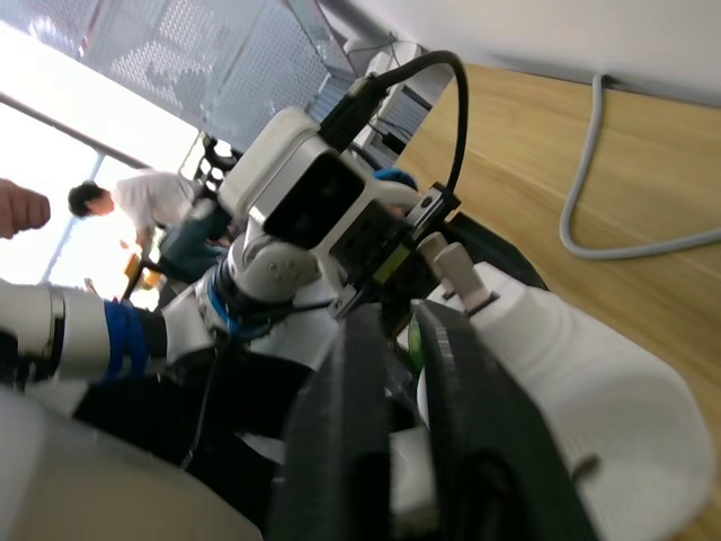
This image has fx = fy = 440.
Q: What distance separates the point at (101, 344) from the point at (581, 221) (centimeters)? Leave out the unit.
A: 39.3
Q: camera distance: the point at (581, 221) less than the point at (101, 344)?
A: No
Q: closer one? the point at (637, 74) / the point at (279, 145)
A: point at (279, 145)
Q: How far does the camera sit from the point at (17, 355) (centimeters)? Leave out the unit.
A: 27.1
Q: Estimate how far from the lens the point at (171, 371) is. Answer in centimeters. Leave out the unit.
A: 35.7
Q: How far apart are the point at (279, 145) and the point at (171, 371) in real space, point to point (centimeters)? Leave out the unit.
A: 25.5
